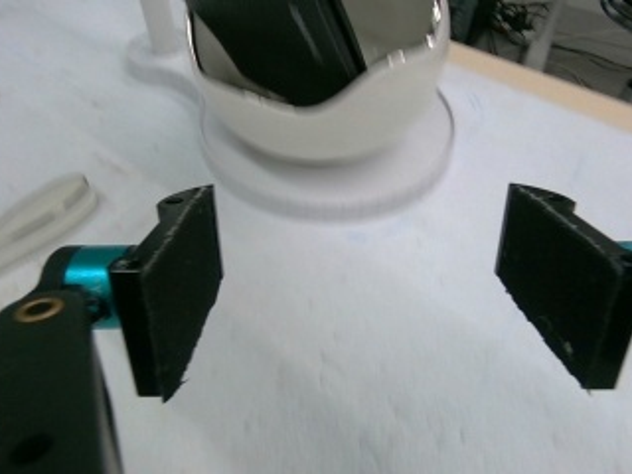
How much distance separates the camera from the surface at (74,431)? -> 1.9 in
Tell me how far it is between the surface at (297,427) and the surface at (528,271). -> 4.5 in
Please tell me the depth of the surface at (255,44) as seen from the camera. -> 7.7 in
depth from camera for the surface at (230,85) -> 8.6 in
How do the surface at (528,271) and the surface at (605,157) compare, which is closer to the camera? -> The surface at (528,271)
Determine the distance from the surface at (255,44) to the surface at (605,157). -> 9.4 in
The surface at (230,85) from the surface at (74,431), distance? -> 7.7 in
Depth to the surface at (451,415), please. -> 6.9 in
